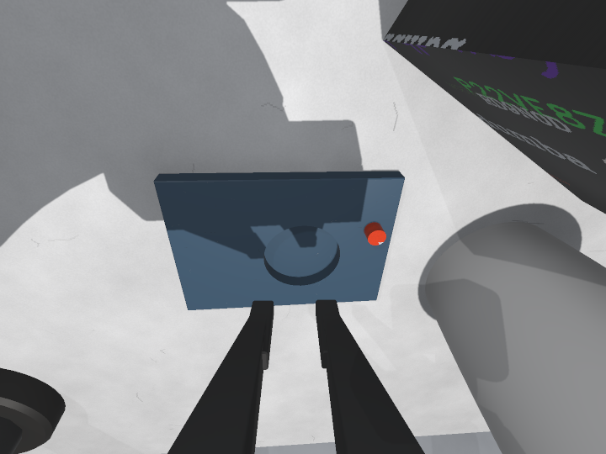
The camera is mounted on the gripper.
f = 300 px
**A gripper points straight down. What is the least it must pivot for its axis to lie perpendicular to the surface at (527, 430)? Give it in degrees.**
89

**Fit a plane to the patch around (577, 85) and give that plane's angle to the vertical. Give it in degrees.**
0

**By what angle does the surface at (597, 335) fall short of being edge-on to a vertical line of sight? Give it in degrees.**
2

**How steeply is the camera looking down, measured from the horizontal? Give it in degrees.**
56

